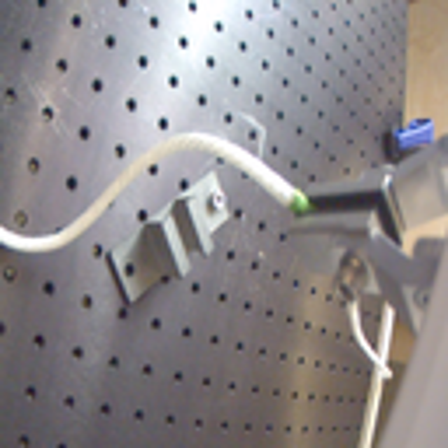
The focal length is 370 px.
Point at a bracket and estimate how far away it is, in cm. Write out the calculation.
Position in the image: (159, 250)
Endpoints: (120, 285), (223, 200)
Span in the image = √((223 − 120)² + (285 − 200)²) = 134 px
Actual span ≈ 8.3 cm
Depth = focal length × actual span / span in the image = 370 × 8.3 / 134 = 22.9 cm
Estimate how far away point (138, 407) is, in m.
0.232
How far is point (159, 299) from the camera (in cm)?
24.1
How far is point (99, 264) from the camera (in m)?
0.217
